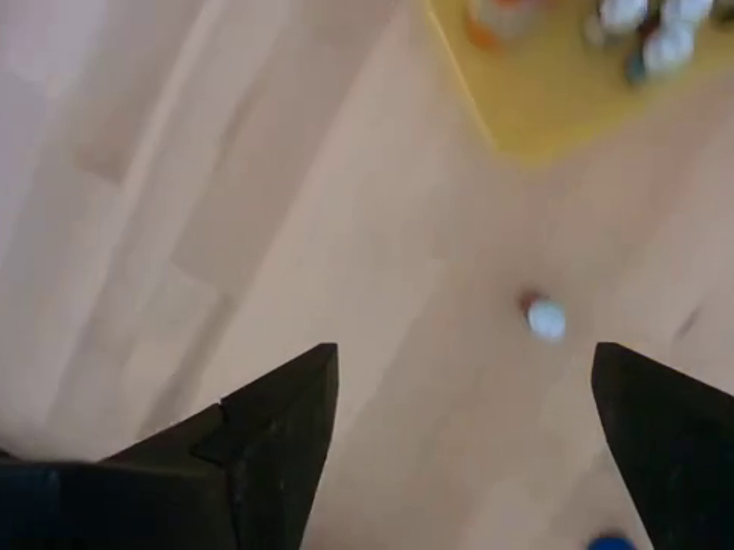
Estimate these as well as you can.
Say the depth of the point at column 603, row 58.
265 mm
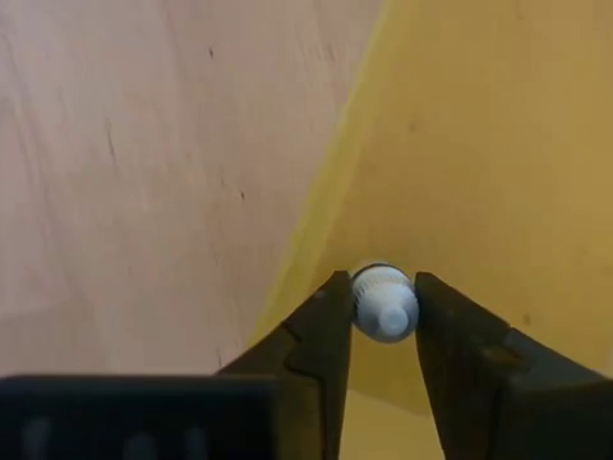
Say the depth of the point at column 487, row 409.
64 mm
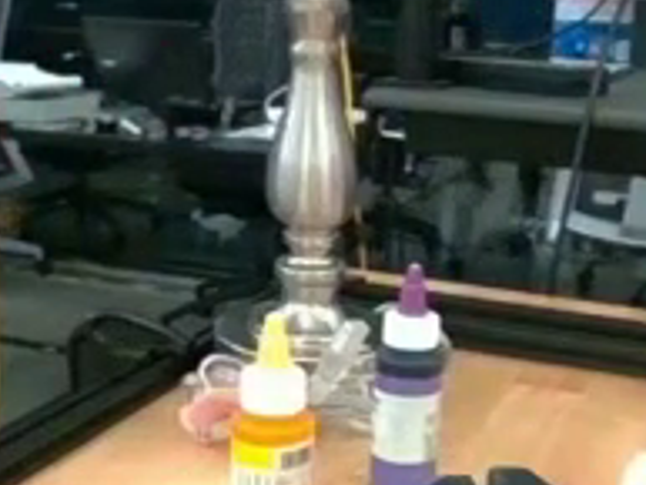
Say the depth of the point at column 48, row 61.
2483 mm
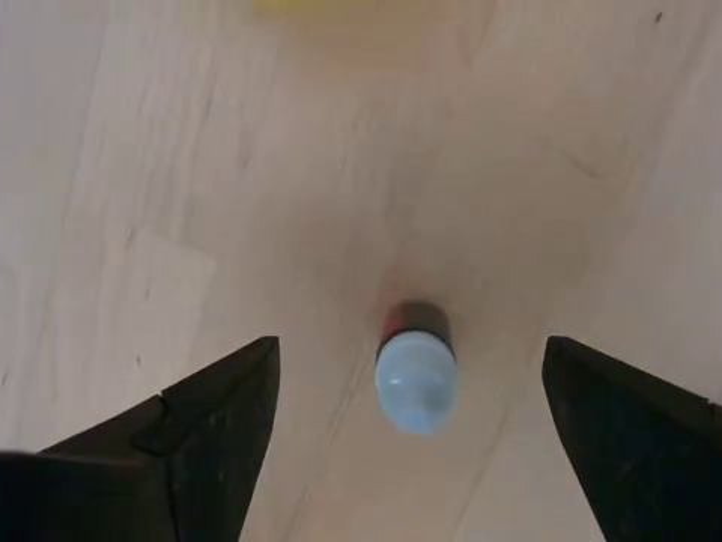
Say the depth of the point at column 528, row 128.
121 mm
